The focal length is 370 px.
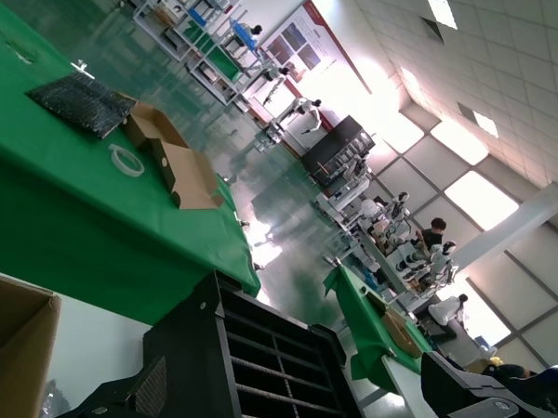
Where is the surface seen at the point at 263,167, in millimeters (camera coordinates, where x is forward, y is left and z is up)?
(6235, 262, 703)

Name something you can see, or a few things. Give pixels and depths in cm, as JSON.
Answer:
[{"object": "green table", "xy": [70, 223], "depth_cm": 74.8}]

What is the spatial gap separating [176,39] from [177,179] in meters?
6.535

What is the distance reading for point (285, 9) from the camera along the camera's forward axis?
7.584 meters

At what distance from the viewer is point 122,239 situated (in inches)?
31.91

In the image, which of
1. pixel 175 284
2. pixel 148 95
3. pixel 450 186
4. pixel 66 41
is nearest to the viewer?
pixel 175 284

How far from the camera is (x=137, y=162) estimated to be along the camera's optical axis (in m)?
0.960

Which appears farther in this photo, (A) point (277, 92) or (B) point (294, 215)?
(A) point (277, 92)

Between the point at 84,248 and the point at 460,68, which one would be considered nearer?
the point at 84,248

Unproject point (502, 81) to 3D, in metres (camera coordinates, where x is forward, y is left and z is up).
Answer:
(5.535, -3.429, 1.961)

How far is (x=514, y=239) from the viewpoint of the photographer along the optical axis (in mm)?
6758

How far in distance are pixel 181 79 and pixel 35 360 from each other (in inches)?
252.45

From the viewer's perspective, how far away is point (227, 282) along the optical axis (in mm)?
542

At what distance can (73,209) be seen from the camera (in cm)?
73.3

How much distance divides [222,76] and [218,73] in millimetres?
104

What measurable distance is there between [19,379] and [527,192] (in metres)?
8.765

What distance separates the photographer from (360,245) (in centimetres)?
638.5

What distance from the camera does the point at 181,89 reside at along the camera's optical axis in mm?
5661
